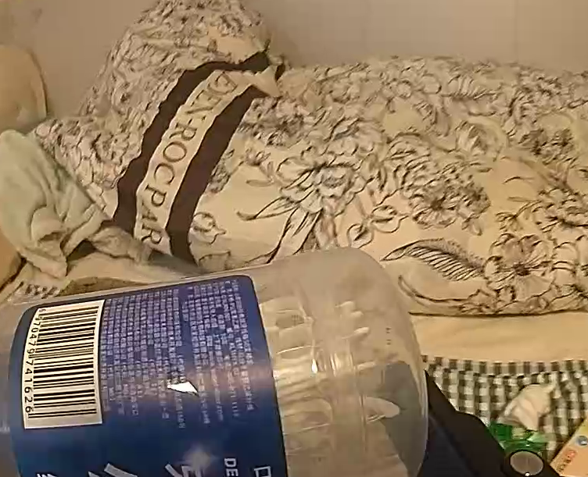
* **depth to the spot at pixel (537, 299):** 0.584m.
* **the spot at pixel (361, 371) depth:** 0.086m.
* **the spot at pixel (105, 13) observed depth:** 1.409m.
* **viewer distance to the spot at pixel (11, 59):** 1.457m.
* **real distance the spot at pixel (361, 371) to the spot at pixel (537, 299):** 0.592m.
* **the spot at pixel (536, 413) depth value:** 0.426m.
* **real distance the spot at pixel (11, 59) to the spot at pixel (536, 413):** 1.835m.
